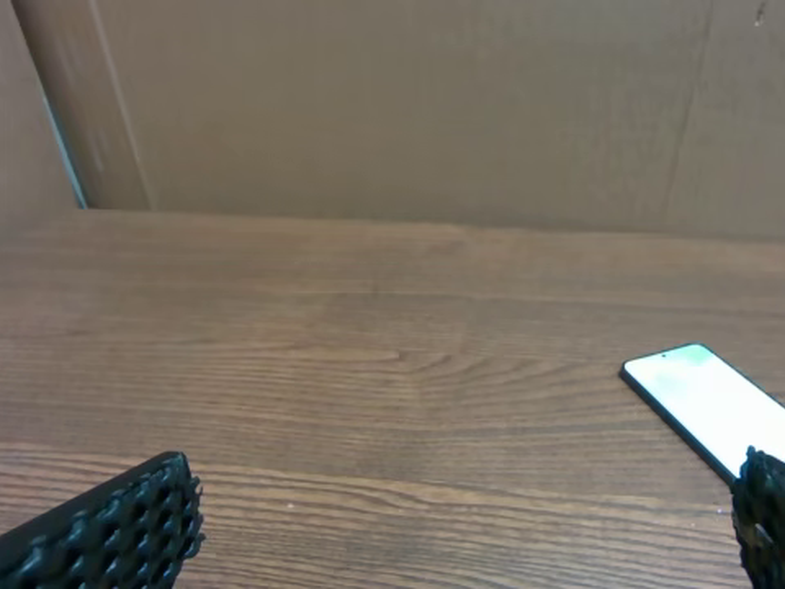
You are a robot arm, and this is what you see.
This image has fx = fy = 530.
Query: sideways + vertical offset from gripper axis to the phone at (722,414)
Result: 17 cm to the right, 14 cm down
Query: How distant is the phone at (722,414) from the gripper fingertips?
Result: Around 30 cm
